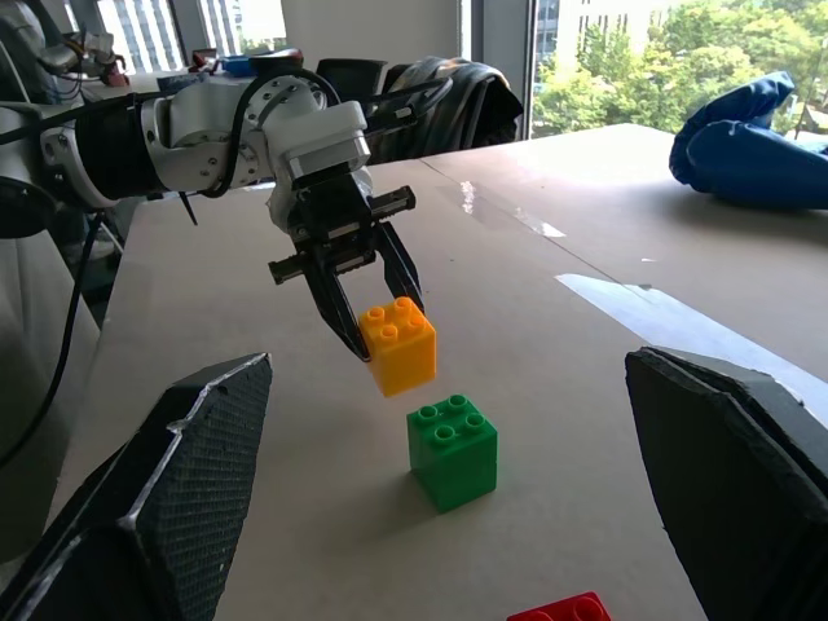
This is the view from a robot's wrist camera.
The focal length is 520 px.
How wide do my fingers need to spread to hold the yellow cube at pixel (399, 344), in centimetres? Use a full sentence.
Side to side, the width of the yellow cube at pixel (399, 344) is about 3.5 cm.
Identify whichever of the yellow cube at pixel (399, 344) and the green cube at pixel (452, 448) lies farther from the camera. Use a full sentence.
Given the yellow cube at pixel (399, 344) and the green cube at pixel (452, 448), the farther one from the lens is the yellow cube.
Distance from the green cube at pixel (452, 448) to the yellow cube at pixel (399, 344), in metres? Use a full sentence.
The segment joining the yellow cube at pixel (399, 344) and the green cube at pixel (452, 448) has a length of 0.066 m.
